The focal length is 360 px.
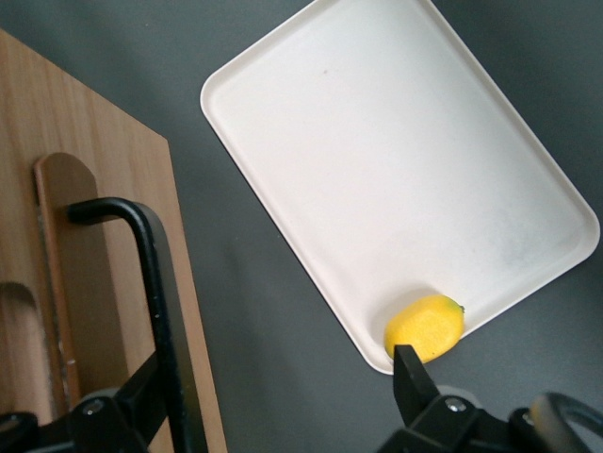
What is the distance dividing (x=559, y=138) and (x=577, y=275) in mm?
141

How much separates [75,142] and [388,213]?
291 millimetres

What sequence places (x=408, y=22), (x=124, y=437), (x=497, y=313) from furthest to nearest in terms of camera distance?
(x=408, y=22), (x=497, y=313), (x=124, y=437)

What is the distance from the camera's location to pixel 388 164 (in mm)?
388

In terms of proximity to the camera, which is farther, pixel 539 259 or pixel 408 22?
pixel 408 22

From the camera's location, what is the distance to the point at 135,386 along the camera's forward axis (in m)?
0.11

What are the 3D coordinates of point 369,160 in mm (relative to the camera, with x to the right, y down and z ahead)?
(69, -71, 391)

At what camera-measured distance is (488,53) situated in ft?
1.25

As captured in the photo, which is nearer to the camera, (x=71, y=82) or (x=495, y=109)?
(x=71, y=82)

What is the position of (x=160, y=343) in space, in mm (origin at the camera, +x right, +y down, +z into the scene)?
(-49, 40, 123)

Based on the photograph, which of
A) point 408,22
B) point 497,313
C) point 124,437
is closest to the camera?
point 124,437

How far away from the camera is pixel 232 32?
1.358 feet

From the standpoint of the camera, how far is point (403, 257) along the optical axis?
38.3 centimetres

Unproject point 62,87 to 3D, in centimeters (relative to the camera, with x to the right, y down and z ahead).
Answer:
(-12.2, -7.0, 18.0)

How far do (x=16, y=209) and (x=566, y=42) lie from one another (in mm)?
483

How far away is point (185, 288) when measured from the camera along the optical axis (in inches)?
10.51

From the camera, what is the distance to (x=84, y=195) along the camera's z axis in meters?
0.16

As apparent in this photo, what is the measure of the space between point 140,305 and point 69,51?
0.41 m

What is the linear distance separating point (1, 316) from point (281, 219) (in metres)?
0.29

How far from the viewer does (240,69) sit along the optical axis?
409mm

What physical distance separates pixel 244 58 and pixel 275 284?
0.835 feet

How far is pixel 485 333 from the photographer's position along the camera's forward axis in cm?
37.2
